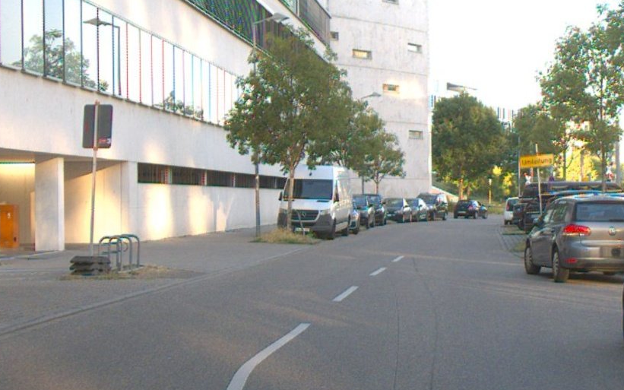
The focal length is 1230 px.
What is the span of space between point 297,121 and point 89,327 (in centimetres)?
2485

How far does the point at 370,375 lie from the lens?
10620mm

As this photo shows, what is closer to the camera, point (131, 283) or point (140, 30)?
point (131, 283)

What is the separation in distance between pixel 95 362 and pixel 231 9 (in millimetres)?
40292

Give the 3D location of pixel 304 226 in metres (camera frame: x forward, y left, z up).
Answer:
(42.77, 0.27, -1.04)

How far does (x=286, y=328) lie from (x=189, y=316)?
1.97m

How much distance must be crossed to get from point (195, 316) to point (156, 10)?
2458cm

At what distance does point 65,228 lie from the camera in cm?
3663

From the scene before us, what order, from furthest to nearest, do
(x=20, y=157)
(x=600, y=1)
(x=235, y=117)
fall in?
(x=235, y=117) > (x=20, y=157) > (x=600, y=1)

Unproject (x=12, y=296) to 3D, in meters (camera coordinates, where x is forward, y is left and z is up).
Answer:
(18.62, 4.50, -1.45)

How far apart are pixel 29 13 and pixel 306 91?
501 inches

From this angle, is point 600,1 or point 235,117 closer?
point 600,1

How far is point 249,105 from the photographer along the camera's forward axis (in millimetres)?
40685

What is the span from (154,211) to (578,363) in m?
28.6

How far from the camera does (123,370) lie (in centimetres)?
1096

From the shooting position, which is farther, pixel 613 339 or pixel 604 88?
pixel 604 88

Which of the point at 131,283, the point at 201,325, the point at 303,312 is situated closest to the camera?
the point at 201,325

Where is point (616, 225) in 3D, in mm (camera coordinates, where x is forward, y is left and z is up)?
(21107, -5270, -503)

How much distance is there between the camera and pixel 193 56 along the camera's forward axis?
43.9 meters

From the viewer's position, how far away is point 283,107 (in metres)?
38.9

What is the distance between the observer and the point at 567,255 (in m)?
21.3

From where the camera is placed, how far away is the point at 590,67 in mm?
37335

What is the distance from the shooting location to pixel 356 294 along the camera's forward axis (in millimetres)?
19102
